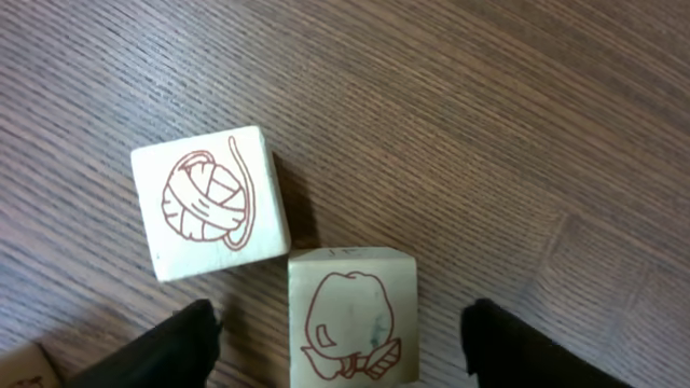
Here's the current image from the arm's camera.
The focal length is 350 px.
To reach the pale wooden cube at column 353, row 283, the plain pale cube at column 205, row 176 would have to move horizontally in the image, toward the right.
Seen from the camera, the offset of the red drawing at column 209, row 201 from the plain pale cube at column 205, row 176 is 0.0 in right, 0.2 in down and 0.0 in back.
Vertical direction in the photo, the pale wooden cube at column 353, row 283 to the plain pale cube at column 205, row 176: up.
